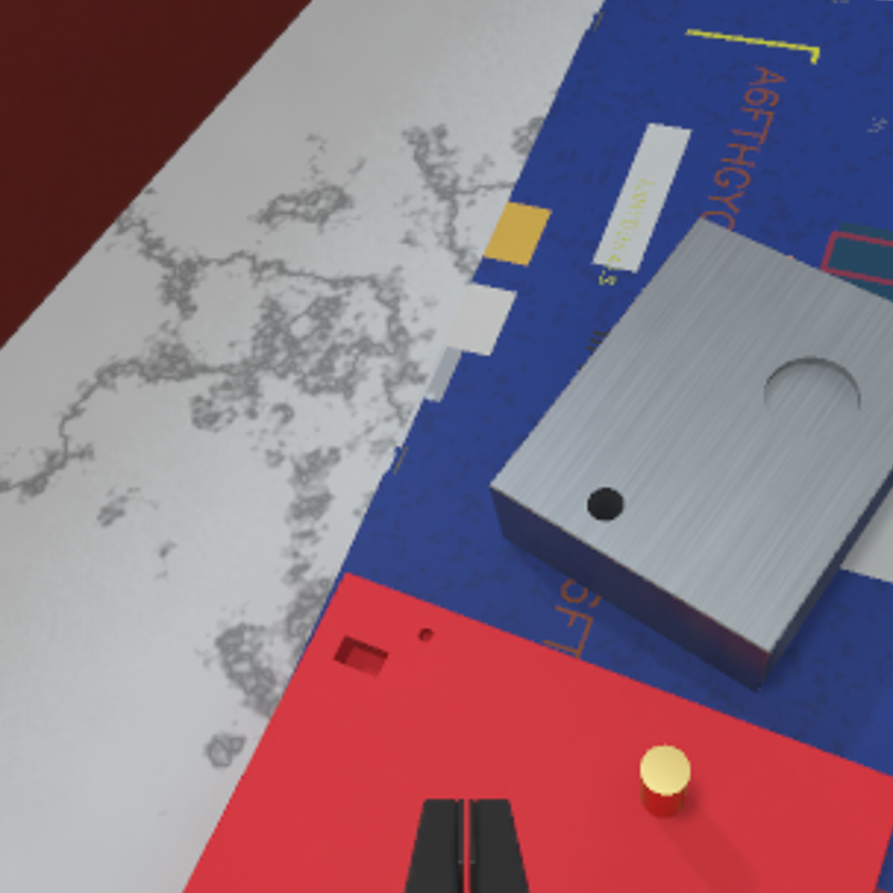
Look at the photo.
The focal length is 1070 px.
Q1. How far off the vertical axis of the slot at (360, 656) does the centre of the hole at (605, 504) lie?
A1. 8.5 centimetres

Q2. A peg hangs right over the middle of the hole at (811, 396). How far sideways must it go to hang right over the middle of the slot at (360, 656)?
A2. 15.5 centimetres

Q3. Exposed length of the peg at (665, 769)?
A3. 3.3 centimetres

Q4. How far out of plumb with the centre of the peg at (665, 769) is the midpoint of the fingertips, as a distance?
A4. 4.7 centimetres

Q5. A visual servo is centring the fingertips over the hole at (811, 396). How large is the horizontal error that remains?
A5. 16.6 centimetres

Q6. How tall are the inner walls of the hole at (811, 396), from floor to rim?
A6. 0.3 centimetres

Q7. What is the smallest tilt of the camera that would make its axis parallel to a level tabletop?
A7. 59°

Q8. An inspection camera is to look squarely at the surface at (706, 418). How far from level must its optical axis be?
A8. 90°

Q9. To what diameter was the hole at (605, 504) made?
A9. 1.1 centimetres

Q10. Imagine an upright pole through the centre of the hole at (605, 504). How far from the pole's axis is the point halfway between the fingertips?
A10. 11.4 centimetres

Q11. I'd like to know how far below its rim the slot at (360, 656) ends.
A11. 1.1 centimetres

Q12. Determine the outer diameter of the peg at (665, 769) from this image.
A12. 1.2 centimetres

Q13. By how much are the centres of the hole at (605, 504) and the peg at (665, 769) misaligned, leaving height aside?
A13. 8.1 centimetres

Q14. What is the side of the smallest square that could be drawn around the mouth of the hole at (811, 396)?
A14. 2.7 centimetres

